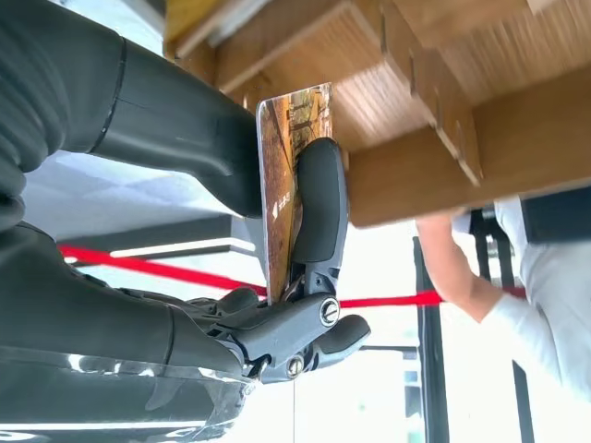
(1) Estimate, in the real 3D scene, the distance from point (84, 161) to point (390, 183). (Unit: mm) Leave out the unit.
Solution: 2570
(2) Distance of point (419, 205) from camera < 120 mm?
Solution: no
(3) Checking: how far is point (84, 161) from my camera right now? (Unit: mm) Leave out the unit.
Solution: 2452
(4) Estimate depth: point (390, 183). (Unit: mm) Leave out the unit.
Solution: 306
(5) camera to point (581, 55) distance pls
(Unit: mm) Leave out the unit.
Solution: 229
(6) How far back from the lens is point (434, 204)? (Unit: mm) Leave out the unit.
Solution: 282
